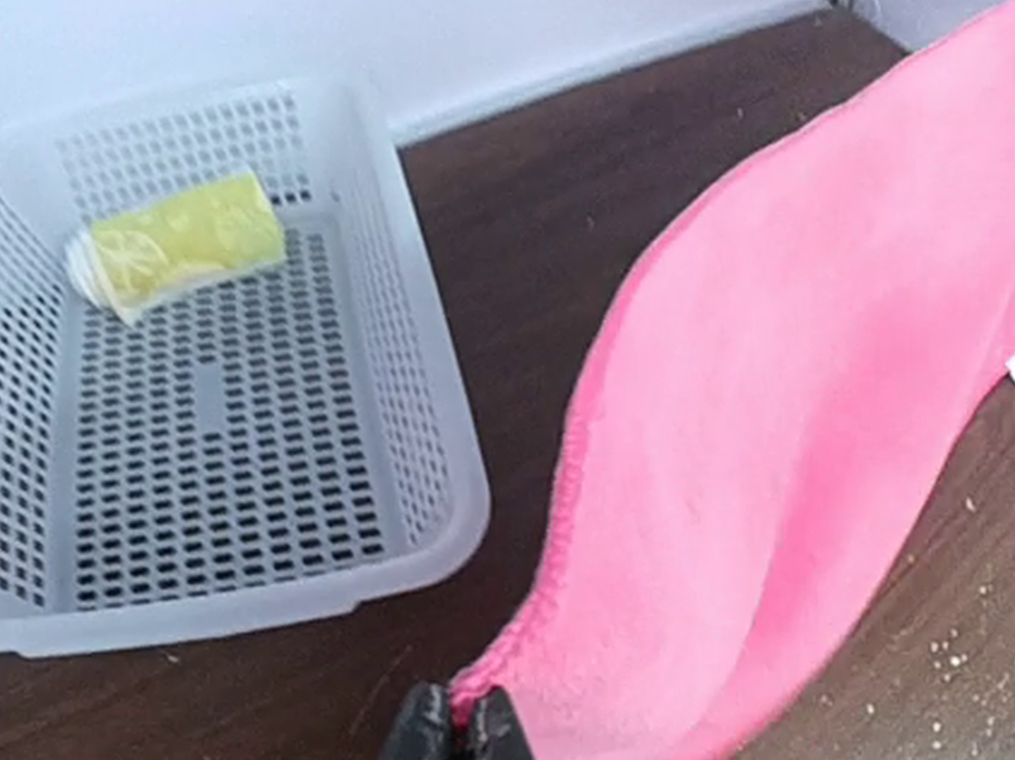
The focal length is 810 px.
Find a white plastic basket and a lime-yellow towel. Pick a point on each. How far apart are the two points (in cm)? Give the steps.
White plastic basket: pixel (434, 448), depth ≈ 35.3 cm
Lime-yellow towel: pixel (176, 241), depth ≈ 47.5 cm
Offset in the image plane ≈ 18.9 cm
Depth offset = 47.5 - 35.3 = 12.2 cm
Total distance = sqrt(offset in the image plane^2 + depth offset^2) = sqrt(18.9^2 + 12.2^2) = 22.5 cm
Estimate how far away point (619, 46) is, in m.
0.706
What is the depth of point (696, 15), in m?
0.730
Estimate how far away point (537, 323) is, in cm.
50.5
